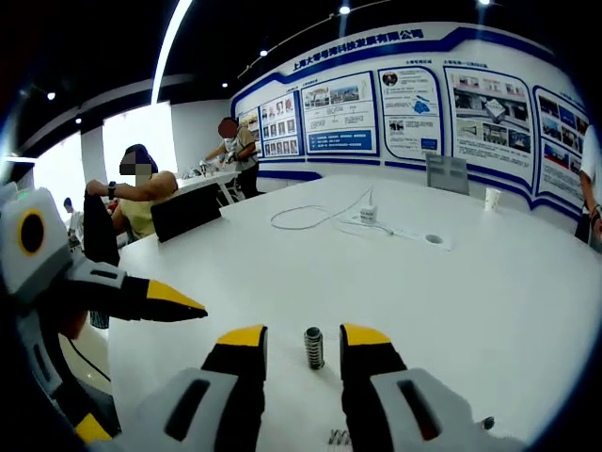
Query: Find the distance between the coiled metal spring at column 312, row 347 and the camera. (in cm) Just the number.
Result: 14.5
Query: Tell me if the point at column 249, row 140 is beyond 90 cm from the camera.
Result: yes
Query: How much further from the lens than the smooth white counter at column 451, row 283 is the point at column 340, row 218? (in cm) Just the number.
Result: 27.4
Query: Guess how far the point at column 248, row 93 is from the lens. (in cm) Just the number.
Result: 327.6
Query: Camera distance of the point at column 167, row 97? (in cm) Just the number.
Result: 279.7
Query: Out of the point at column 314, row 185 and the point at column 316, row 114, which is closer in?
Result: point at column 314, row 185
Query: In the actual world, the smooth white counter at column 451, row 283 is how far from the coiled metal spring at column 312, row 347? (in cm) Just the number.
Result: 24.0
